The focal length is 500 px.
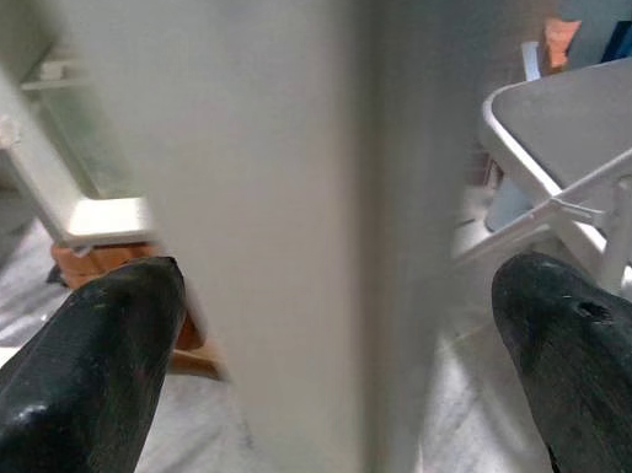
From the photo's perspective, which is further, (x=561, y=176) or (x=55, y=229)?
(x=55, y=229)

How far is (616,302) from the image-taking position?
7.5cm

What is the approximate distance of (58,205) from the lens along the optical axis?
2.640ft

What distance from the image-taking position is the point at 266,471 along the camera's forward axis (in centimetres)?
76.0

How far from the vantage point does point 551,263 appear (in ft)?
0.31

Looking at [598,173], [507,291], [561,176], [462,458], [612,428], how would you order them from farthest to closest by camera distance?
[462,458] > [561,176] > [598,173] > [507,291] > [612,428]

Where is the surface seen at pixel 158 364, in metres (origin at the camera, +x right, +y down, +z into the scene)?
(-0.028, 0.023, 0.088)

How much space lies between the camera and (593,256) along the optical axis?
0.52 m

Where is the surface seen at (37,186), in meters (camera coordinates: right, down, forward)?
(-0.425, -0.077, 0.756)

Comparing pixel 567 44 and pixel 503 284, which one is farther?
pixel 567 44

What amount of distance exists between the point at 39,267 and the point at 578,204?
108.5cm

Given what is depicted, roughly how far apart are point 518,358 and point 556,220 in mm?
515

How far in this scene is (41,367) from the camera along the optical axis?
0.06 metres

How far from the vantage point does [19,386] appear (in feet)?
0.19

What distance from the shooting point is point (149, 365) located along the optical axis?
0.08 metres

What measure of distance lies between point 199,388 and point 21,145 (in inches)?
18.98

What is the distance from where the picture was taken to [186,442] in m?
0.80

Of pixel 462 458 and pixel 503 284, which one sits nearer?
pixel 503 284

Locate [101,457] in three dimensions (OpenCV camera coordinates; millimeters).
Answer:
(-29, 30, 65)

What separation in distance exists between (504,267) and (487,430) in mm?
768

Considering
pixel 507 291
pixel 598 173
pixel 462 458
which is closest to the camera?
pixel 507 291
